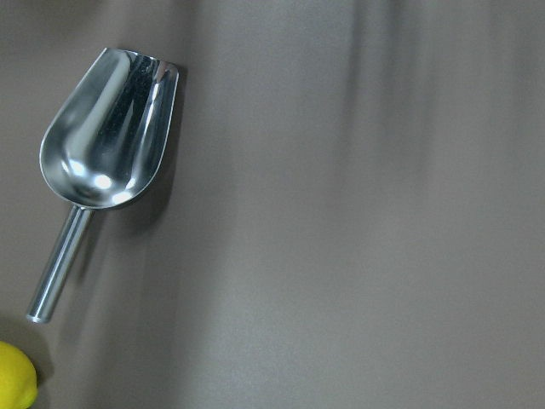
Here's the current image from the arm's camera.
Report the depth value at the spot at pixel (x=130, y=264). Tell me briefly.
In camera coordinates, the spot at pixel (x=130, y=264) has a depth of 14.3 in.
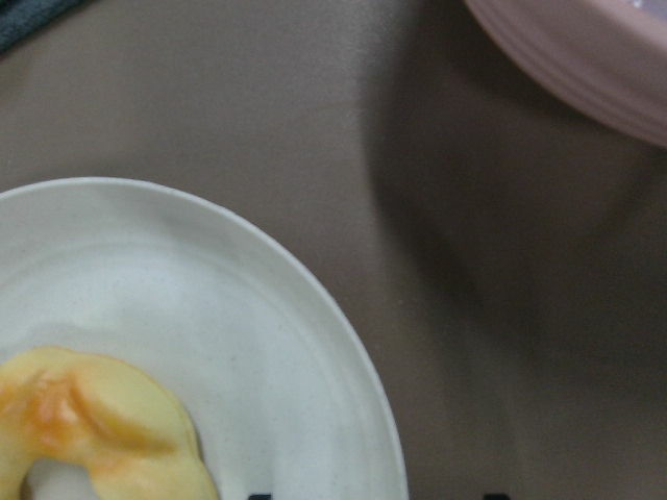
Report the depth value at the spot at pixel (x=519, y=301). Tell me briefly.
In camera coordinates, the spot at pixel (x=519, y=301) has a depth of 6.4 in.
